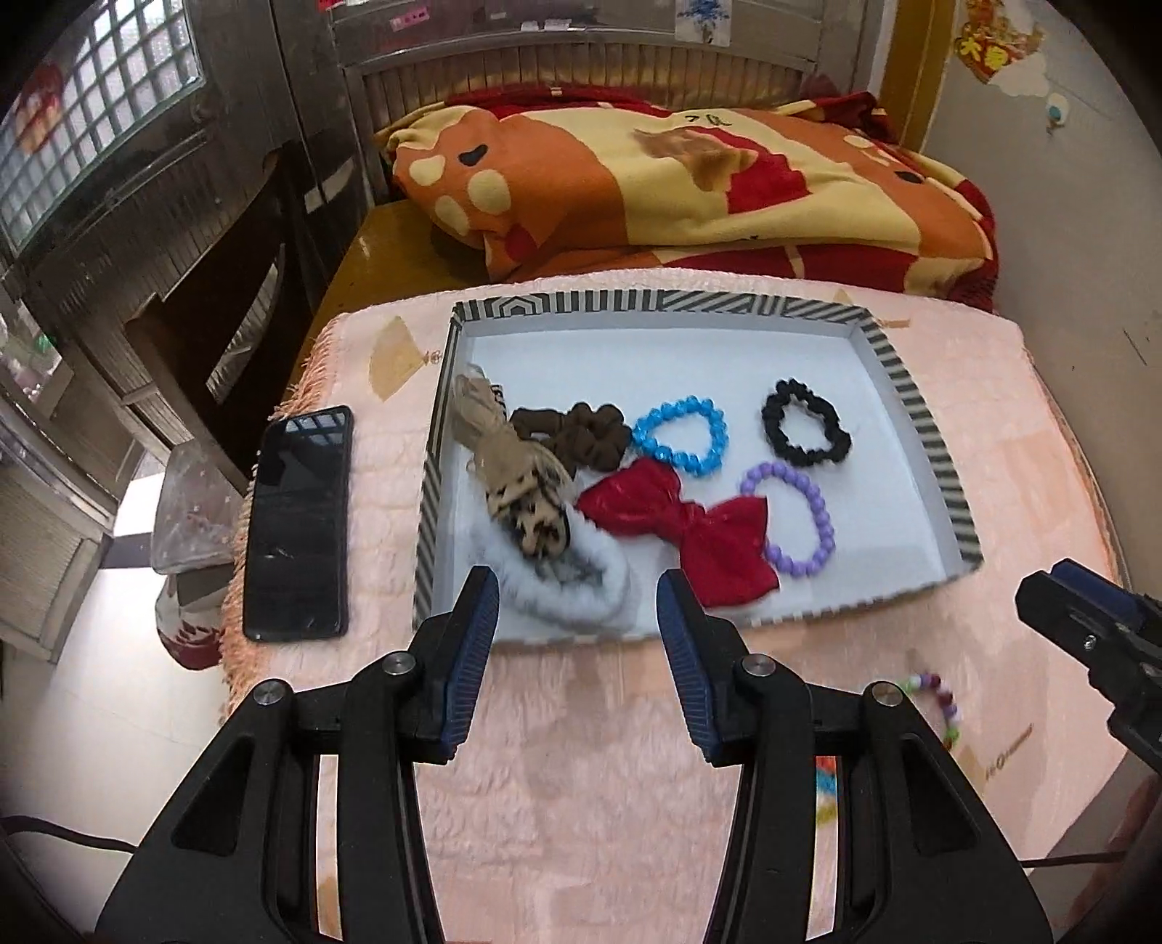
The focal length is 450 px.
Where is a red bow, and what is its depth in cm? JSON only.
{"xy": [639, 499], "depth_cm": 23.0}
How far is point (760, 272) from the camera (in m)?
0.338
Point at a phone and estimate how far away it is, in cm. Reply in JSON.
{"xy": [296, 539], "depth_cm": 23.3}
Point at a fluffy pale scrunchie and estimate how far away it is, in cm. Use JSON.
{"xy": [582, 588], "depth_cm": 18.9}
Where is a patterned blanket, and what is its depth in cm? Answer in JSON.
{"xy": [563, 181], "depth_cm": 26.6}
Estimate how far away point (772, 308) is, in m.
0.301
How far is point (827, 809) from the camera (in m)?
0.156
